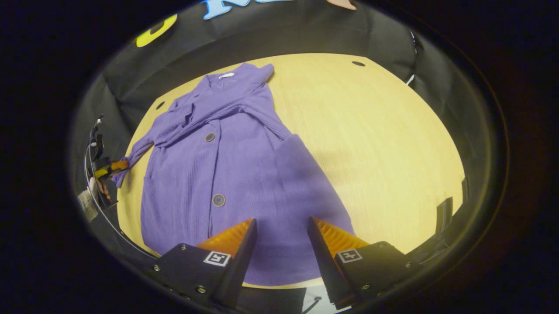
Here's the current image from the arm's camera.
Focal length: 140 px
Q: Tell me: the spot at <271, 206> or the spot at <333, 155>, which is nearer the camera? Return JSON.
A: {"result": "spot at <271, 206>"}
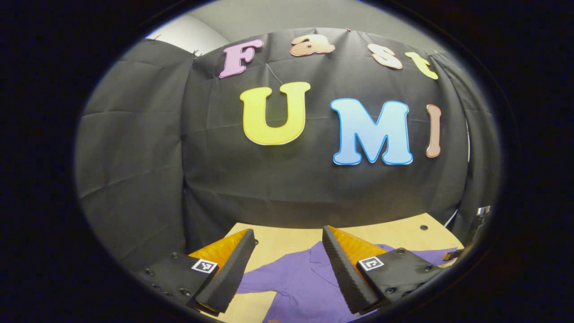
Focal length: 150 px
Q: Tell me: the spot at <258, 222> or the spot at <387, 120>, which is nearer the camera? Return JSON.
A: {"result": "spot at <387, 120>"}
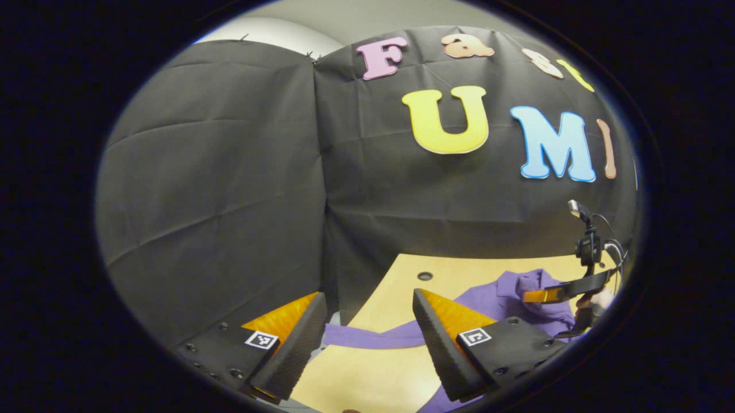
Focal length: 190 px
Q: Tell me: the spot at <265, 251> or the spot at <354, 278>, which is nearer the camera? Return JSON.
A: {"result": "spot at <265, 251>"}
